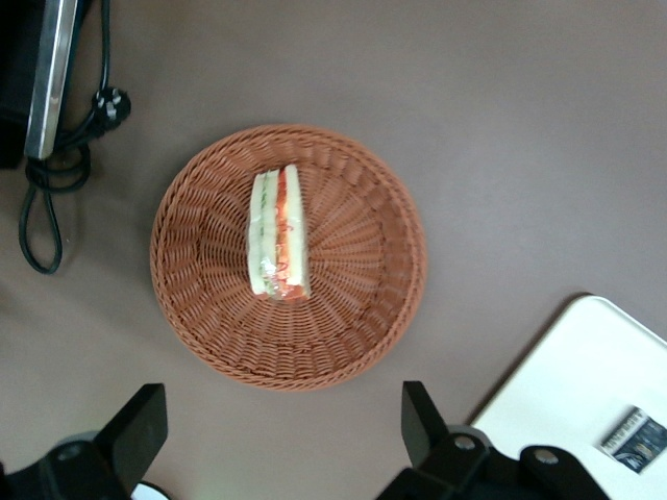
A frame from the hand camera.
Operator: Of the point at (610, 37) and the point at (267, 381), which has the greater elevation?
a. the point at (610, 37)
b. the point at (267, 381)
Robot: b
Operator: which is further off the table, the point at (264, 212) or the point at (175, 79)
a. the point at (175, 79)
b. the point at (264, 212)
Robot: b
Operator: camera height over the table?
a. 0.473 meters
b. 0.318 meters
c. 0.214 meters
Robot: a
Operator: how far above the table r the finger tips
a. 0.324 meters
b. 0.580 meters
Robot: a
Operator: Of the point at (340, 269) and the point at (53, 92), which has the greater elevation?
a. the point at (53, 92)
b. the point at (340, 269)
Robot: a
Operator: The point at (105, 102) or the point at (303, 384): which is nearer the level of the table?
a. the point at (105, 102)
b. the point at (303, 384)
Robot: a
